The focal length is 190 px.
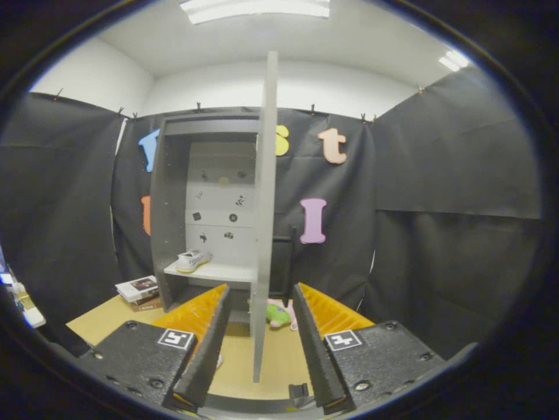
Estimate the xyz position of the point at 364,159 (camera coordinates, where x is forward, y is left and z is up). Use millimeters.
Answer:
(1153, -594, 393)

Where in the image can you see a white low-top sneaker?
(192, 260)

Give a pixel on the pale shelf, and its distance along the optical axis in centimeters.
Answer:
(218, 272), 64.4 centimeters

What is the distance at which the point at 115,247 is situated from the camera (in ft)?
2.962

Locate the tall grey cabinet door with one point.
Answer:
(264, 233)

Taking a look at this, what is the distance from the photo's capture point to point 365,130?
3.735 ft

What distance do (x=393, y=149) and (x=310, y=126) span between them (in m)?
0.573

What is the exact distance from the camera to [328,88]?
3.822 feet

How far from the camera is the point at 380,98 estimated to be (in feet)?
3.863

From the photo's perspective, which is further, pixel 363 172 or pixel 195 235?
pixel 363 172

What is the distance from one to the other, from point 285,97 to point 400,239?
4.387 feet

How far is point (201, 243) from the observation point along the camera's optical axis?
81.2 cm

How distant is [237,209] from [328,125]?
35.39 inches

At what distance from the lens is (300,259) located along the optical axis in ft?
3.754

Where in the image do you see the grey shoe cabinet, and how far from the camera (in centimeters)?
(171,210), 66.3 centimeters

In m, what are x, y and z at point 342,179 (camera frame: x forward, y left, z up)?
(1.126, -0.402, 0.220)

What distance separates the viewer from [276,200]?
1.106m

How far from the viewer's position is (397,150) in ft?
2.909

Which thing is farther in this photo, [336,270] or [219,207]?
[336,270]

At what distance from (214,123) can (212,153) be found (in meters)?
0.281
